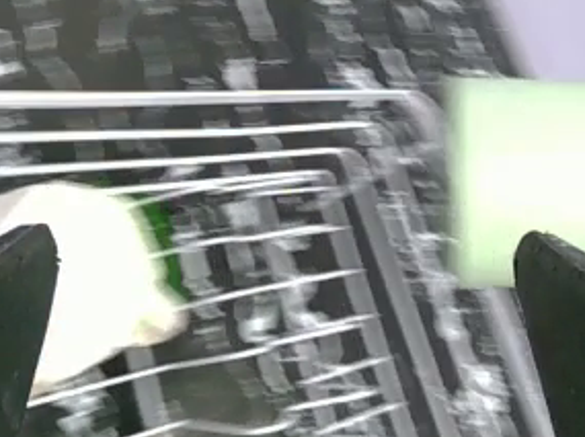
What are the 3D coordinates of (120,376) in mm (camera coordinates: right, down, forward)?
(-92, 84, 438)

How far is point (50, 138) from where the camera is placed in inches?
18.10

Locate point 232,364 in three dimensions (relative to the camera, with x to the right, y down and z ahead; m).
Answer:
(-0.035, 0.086, 0.485)

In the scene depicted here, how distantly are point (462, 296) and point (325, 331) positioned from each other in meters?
0.150

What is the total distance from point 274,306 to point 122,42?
19.9 centimetres

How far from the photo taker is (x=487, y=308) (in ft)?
2.136

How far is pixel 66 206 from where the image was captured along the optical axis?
297mm

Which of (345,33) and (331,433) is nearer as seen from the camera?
(331,433)

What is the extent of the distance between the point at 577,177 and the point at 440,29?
53.9cm

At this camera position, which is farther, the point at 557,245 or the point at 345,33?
the point at 345,33

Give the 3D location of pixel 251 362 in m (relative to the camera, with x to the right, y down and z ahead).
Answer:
(-0.025, 0.086, 0.494)

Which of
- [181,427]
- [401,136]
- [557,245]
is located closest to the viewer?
[557,245]

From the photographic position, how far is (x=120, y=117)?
0.498 m

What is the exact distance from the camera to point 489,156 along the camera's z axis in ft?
0.837

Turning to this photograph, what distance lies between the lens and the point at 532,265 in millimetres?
146

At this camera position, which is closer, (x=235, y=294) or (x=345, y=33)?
(x=235, y=294)

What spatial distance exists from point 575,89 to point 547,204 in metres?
0.047

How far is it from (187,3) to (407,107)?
217 millimetres

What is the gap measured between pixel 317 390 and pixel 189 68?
230 millimetres

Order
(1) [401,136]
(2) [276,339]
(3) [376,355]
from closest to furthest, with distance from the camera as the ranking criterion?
(2) [276,339] → (3) [376,355] → (1) [401,136]

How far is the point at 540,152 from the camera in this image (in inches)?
10.00

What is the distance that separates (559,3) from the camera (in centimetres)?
87.3

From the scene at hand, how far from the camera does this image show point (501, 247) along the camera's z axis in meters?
0.259
